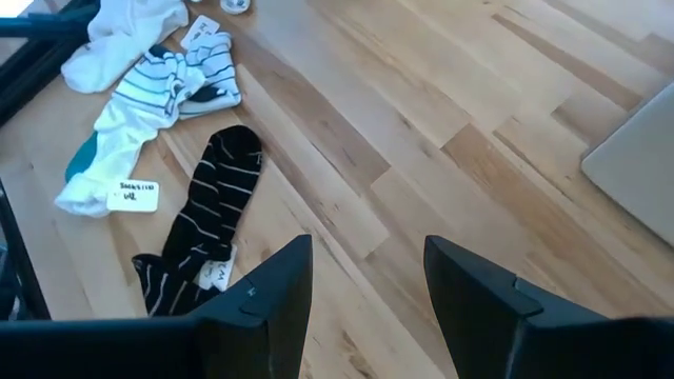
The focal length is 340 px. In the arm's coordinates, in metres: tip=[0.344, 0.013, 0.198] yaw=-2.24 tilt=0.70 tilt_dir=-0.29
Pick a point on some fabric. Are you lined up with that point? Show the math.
Fabric: at (162, 80)
Going straight down, the gripper lands at: (425, 275)
Offset right in the image ~ -0.297 m
Offset up in the image ~ 0.230 m
Image right, in the arm's axes = (cos(yaw), sin(yaw)) = (cos(-2.24), sin(-2.24)) = (-0.620, -0.784)
Image up, in the arm's axes = (-sin(yaw), cos(yaw)) = (0.784, -0.620)
Move = offset right * image right + offset up * image up = -0.297 * (-0.620, -0.784) + 0.230 * (0.784, -0.620) = (0.364, 0.090) m
Goal = tip + move = (0.344, 0.013) + (0.364, 0.090) = (0.708, 0.103) m
Distance to move = sqrt(0.364**2 + 0.090**2) = 0.375 m
Lined up (within 0.02 m)? 0.375 >= 0.02, so no
